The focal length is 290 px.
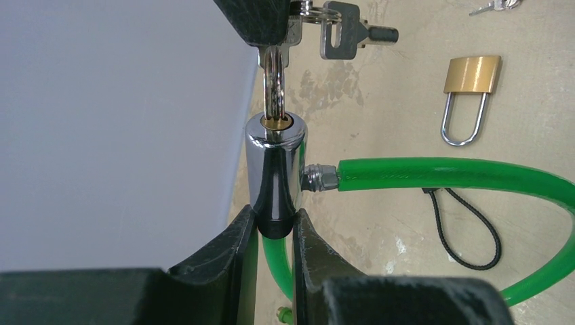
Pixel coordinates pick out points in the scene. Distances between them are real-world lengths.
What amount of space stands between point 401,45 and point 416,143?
0.527ft

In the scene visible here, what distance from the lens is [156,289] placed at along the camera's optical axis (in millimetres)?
32

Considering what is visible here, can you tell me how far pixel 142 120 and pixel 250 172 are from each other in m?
0.603

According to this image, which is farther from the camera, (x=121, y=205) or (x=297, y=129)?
(x=121, y=205)

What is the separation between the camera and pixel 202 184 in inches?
28.71

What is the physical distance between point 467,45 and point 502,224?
0.235 metres

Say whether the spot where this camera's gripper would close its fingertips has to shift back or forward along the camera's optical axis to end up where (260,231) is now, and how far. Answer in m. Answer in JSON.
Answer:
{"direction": "back", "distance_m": 0.044}

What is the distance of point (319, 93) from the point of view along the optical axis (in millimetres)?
568

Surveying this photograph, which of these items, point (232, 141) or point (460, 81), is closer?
point (460, 81)

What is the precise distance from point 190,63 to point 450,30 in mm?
524

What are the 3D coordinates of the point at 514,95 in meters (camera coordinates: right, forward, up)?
(0.263, 0.340, 0.082)

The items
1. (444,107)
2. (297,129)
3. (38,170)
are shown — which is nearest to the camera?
(297,129)

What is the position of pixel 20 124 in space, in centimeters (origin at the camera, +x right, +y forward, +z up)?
(-46.6, 49.5, 6.9)

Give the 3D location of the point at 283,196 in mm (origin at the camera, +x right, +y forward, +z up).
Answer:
(-3, 105, -11)

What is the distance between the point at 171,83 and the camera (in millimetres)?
643

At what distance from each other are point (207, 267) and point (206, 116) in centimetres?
67.7

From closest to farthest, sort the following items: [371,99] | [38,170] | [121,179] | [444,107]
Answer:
[444,107] < [371,99] < [38,170] < [121,179]

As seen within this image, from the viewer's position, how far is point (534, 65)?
33.1 centimetres

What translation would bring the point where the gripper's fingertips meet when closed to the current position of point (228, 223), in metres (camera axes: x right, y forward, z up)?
(-0.156, 0.605, -0.126)

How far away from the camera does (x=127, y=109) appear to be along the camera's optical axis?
59.4 cm

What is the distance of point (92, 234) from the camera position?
0.589 m

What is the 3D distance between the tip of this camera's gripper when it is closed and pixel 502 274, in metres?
0.321

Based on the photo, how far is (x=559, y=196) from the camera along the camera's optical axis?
0.396ft

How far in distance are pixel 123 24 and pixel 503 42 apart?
640 mm

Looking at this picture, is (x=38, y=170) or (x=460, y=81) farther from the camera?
(x=38, y=170)

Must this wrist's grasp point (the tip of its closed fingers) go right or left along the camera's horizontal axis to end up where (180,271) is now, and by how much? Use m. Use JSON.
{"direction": "left", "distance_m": 0.020}

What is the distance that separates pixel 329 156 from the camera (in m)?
0.531
